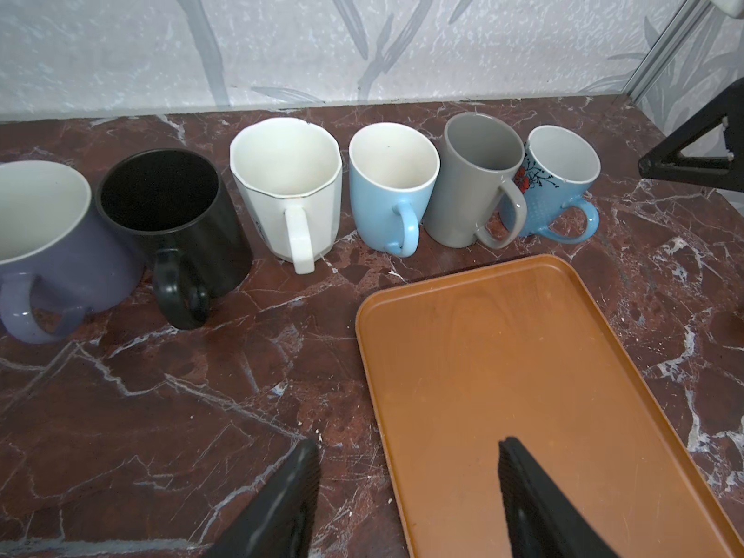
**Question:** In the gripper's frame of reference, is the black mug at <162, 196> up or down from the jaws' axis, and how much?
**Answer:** up by 25 mm

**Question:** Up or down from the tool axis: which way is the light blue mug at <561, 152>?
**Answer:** up

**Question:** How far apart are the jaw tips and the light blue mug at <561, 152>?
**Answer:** 373 mm

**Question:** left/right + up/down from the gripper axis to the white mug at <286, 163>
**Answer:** left by 111 mm, up by 46 mm

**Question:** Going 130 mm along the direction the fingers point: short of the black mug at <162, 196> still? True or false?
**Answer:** true

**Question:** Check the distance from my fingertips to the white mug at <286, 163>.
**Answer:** 271 mm

